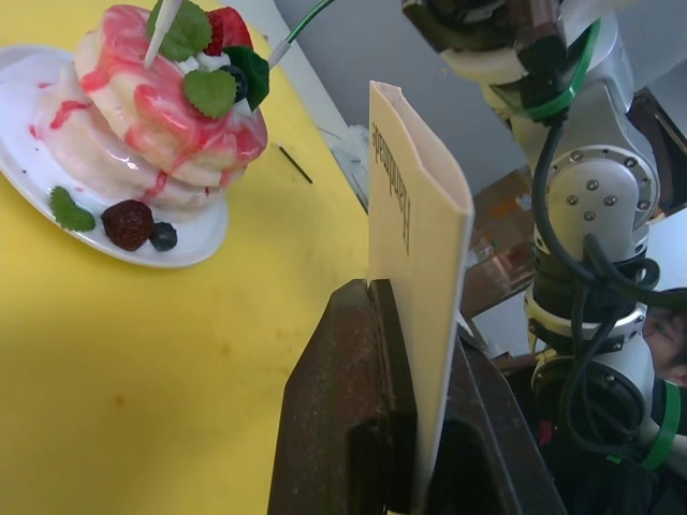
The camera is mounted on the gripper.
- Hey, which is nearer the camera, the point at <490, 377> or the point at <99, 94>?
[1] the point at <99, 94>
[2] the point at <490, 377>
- [2] the point at <490, 377>
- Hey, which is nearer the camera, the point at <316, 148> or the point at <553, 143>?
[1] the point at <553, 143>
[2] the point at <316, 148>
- [1] the point at <553, 143>
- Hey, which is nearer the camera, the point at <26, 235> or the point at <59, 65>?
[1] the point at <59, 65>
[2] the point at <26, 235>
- [2] the point at <26, 235>
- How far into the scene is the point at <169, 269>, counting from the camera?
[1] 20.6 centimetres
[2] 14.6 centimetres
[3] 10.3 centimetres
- [1] 20.6 centimetres
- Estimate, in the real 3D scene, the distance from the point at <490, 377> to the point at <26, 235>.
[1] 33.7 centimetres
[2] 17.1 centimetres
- [2] 17.1 centimetres
